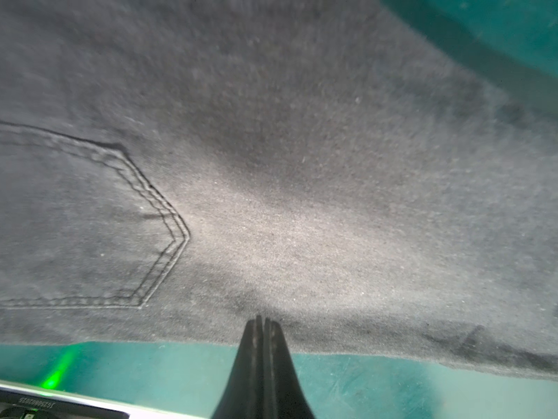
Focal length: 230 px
The estimated depth of the spot at (95, 309) from the camera is 0.135 meters.
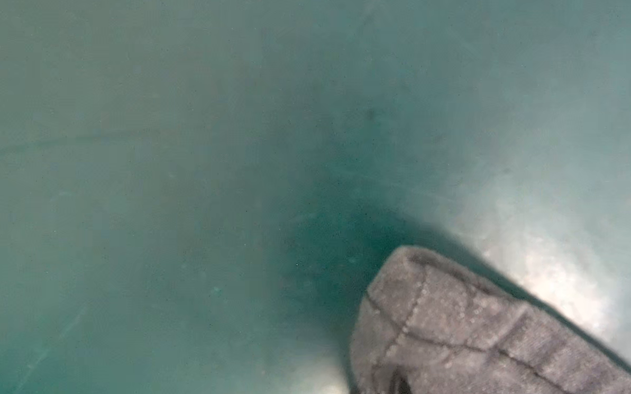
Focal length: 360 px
The estimated depth of the spot at (422, 133) from the camera is 0.074 meters.
